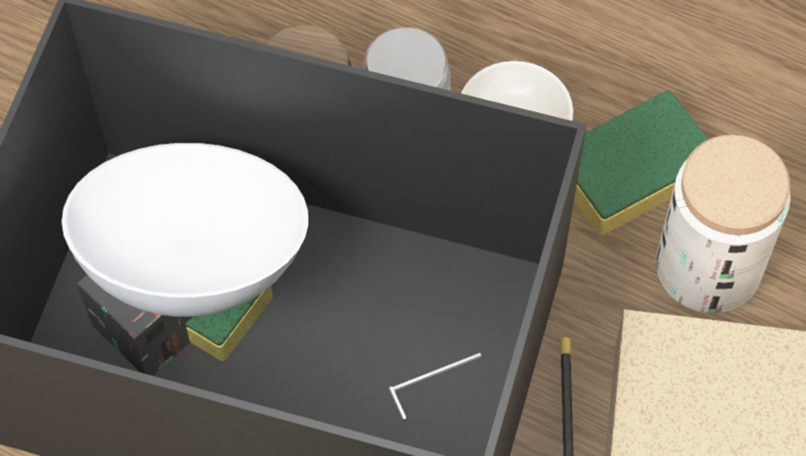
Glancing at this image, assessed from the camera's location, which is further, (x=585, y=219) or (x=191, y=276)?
(x=585, y=219)

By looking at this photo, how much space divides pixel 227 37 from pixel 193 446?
0.928 ft

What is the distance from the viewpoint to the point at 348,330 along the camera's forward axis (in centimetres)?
144.3

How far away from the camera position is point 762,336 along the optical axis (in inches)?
54.08

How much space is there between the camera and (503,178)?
136.3 centimetres

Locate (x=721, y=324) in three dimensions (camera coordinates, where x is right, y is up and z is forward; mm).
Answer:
(233, -71, 1378)

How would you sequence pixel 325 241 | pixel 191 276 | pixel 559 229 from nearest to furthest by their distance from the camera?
pixel 559 229 → pixel 191 276 → pixel 325 241

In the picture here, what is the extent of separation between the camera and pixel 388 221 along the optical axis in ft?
4.851

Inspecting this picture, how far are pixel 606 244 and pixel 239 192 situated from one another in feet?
0.972

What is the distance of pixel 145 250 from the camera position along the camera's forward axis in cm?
137.2

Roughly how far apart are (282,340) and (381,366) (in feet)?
0.258

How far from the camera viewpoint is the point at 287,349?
4.712 feet

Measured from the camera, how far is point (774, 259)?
57.98 inches

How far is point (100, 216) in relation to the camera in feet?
4.467

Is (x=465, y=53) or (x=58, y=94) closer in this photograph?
(x=58, y=94)

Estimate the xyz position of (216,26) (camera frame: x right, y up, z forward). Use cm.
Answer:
(-15.6, 16.8, 157.2)

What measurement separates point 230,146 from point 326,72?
167 millimetres

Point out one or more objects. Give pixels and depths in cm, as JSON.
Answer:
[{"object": "jar", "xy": [722, 223], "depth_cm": 132.6}, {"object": "bowl", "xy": [184, 227], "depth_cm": 139.2}]
